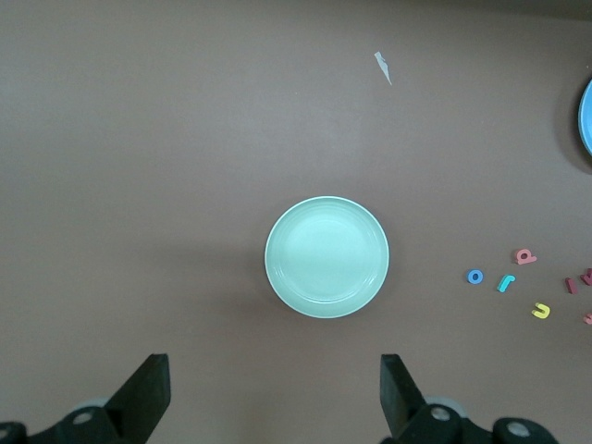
Query: Need depth of the green plate near (326, 256) from the camera. A rough figure will do. Reply in plain English.
Result: Its depth is about 590 millimetres.
Query: Need depth of the point at (239, 154) from the camera. A rough figure will do. Reply in plain English.
Result: Its depth is about 572 millimetres.
Query: Need depth of the point at (413, 72) from the camera. A rough figure will do. Reply in plain English.
Result: Its depth is about 562 millimetres.
Query: Need depth of the point at (96, 383) from the camera. A rough figure will do. Reply in plain English.
Result: Its depth is about 615 millimetres.
Query: Need depth of the point at (184, 317) from the camera. A rough figure will do. Reply in plain English.
Result: Its depth is about 604 millimetres.
Query: Need depth of the point at (484, 232) from the camera. A rough figure will do. Reply in plain English.
Result: Its depth is about 596 millimetres.
Query: How far off is the point at (45, 279) from whoever took this picture? A rough figure will do. Reply in plain English.
Result: I'd estimate 591 millimetres.
